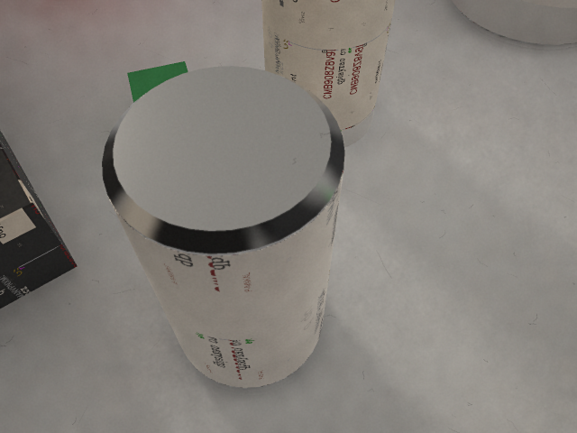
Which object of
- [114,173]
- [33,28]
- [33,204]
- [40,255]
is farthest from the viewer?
[33,28]

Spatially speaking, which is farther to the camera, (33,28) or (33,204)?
(33,28)

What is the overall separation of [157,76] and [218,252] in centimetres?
18.9

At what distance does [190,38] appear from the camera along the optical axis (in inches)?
13.90

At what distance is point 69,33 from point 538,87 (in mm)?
307

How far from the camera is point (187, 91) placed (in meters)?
0.151

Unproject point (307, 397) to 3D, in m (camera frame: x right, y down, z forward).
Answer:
(0.008, 0.076, 0.223)

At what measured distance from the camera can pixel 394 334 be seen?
0.239 metres

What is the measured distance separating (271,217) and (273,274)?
21 mm

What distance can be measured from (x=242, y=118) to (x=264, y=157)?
0.050ft

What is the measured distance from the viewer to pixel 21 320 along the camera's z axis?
0.795ft

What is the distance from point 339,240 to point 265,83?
0.420 feet

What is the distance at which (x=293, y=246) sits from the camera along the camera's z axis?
0.135 meters

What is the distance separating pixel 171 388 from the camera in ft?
0.739

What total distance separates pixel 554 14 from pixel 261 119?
0.877 ft

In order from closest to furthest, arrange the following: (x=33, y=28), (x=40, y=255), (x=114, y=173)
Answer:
(x=114, y=173) → (x=40, y=255) → (x=33, y=28)

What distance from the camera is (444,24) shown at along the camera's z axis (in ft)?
1.184

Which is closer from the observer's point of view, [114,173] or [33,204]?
[114,173]

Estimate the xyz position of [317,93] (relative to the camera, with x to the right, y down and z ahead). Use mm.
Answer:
(15, -61, 262)

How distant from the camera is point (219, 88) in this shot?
152mm

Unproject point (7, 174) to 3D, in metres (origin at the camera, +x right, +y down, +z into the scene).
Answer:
(-0.118, -0.018, 0.221)

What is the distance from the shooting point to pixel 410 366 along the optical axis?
0.230m

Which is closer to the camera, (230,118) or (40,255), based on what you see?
(230,118)
